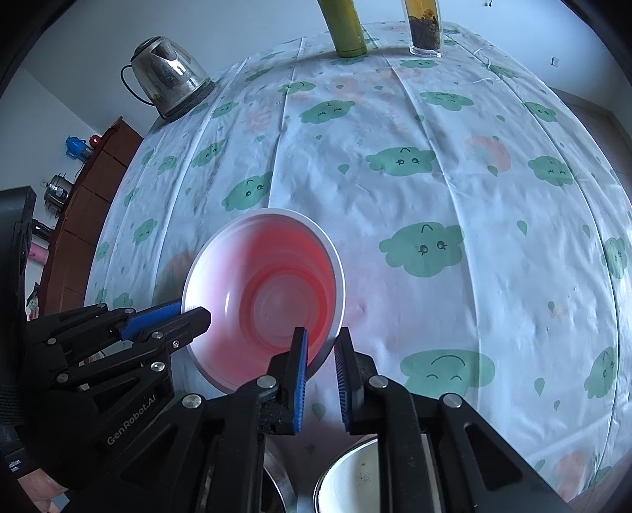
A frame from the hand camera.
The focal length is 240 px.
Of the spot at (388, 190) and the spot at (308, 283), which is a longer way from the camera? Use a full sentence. Ranking the spot at (388, 190) and the spot at (308, 283) by depth, the farther comes out as the spot at (388, 190).
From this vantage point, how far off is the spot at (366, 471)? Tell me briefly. The spot at (366, 471) is at a depth of 122 mm.
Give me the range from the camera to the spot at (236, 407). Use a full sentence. The spot at (236, 407) appears at a camera distance of 61 mm.
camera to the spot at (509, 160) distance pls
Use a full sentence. The distance from the camera to the spot at (509, 160) is 174 mm.
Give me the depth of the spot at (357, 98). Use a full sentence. From the lens, the spot at (357, 98) is about 267 mm away.
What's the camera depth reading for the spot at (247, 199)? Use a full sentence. From the viewpoint of this photo, the spot at (247, 199) is 251 mm away.
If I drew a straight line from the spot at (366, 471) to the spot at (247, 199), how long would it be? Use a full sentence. The straight-line distance between the spot at (366, 471) and the spot at (247, 199) is 276 mm.
